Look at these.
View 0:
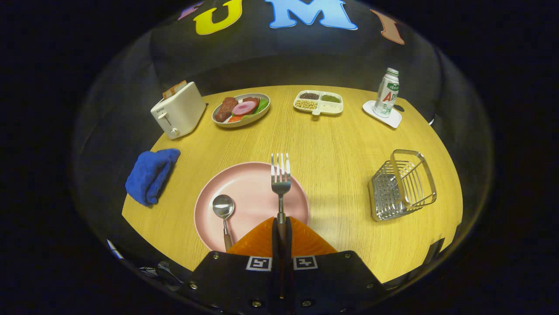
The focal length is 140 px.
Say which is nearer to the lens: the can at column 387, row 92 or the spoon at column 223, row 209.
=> the spoon
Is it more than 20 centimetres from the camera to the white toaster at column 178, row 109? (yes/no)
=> yes
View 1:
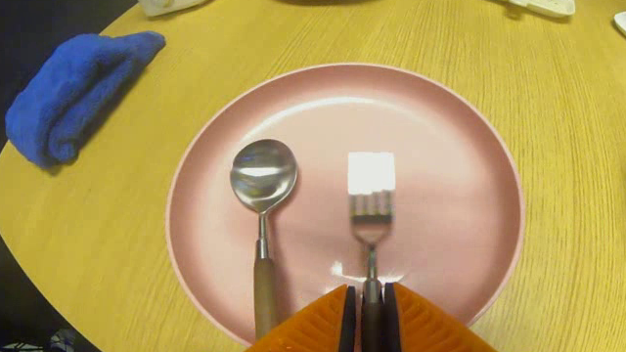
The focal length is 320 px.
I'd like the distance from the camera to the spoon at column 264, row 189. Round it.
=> 19 centimetres
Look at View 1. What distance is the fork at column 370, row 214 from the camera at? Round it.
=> 18 centimetres
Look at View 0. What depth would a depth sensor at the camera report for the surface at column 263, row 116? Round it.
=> 43 centimetres
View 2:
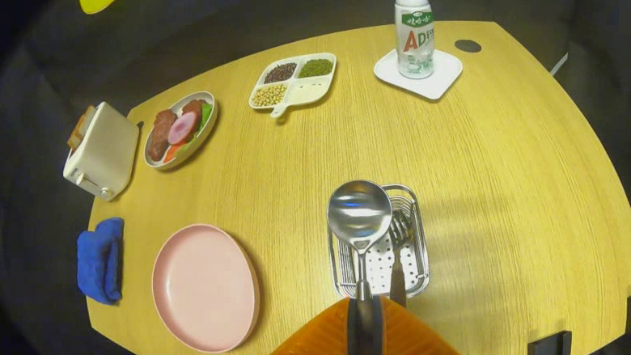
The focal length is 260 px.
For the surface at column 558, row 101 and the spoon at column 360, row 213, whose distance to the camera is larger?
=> the surface at column 558, row 101
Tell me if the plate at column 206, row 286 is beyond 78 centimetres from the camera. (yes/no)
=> no
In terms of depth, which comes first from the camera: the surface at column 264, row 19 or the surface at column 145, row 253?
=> the surface at column 145, row 253
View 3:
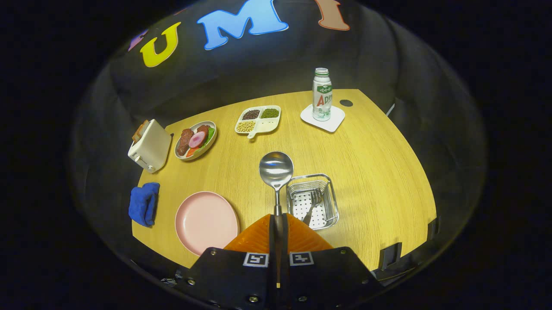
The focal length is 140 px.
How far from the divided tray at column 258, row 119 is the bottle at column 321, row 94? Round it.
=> 25 centimetres
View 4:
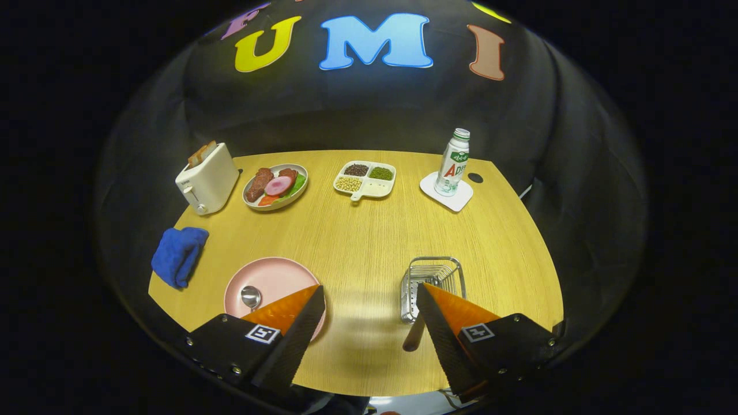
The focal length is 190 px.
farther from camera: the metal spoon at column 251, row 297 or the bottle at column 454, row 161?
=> the bottle
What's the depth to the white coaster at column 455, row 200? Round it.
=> 46 centimetres
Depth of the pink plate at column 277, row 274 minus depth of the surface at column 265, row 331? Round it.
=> 24 centimetres
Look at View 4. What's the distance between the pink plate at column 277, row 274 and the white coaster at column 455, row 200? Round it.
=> 46 centimetres
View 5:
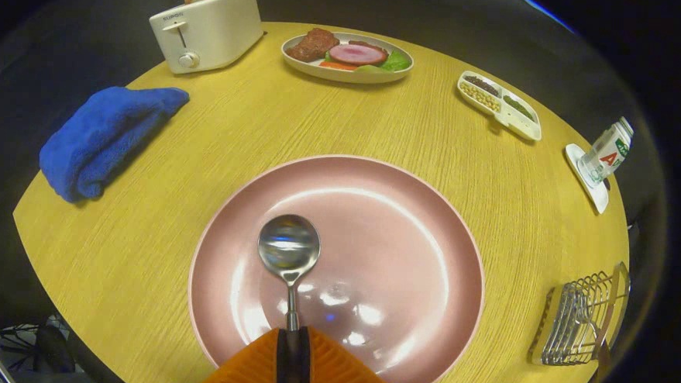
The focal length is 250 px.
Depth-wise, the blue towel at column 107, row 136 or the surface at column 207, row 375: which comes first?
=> the surface at column 207, row 375
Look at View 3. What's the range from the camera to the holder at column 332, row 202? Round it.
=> 28 centimetres
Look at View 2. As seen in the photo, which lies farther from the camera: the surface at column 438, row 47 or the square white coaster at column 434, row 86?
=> the surface at column 438, row 47
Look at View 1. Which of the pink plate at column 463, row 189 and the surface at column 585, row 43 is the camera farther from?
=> the surface at column 585, row 43
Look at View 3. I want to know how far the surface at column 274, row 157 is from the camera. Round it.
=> 17 centimetres
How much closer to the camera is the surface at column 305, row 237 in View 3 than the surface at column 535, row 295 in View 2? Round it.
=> 10 centimetres
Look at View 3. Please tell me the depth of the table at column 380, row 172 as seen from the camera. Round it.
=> 30 centimetres
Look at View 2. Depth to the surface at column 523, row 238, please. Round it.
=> 23 centimetres
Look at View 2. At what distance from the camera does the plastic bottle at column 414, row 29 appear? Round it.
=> 31 centimetres
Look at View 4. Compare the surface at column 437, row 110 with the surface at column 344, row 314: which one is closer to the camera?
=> the surface at column 344, row 314
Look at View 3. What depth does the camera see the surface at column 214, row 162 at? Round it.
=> 42 centimetres
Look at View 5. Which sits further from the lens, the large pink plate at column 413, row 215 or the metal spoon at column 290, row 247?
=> the large pink plate
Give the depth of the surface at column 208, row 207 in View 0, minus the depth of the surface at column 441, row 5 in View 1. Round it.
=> -7 centimetres
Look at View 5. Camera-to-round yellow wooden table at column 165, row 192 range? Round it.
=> 20 centimetres
